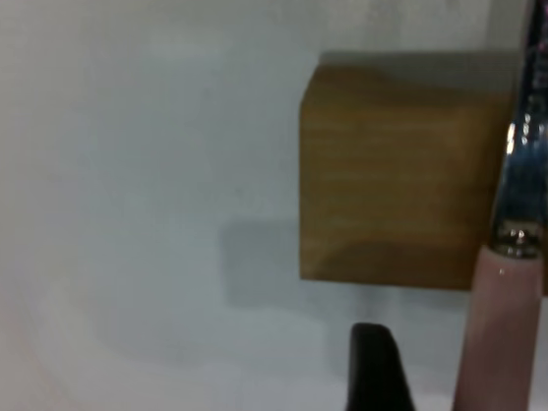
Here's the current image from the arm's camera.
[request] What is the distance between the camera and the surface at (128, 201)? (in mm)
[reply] About 172 mm
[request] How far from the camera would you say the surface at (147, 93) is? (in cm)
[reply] About 15.6 cm
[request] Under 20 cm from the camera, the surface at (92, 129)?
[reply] Yep
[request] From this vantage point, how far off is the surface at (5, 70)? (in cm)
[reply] About 16.1 cm
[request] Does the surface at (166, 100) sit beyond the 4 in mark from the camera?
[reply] Yep
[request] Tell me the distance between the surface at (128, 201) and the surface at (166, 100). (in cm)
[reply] About 3.3 cm
